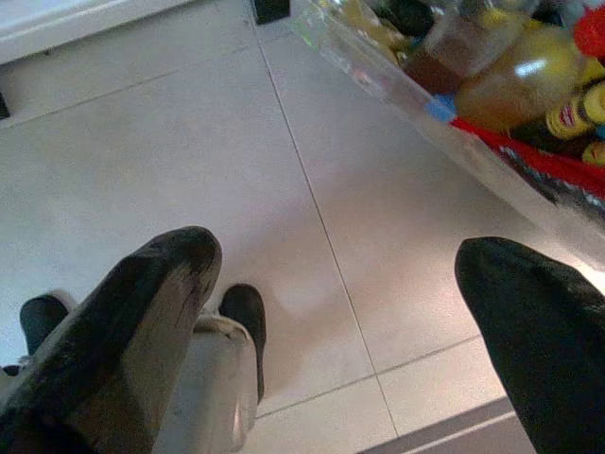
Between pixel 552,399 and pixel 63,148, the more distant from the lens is pixel 63,148.
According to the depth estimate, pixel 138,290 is 2.6 inches from the camera.
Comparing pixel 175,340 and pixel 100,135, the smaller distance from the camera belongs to pixel 175,340.
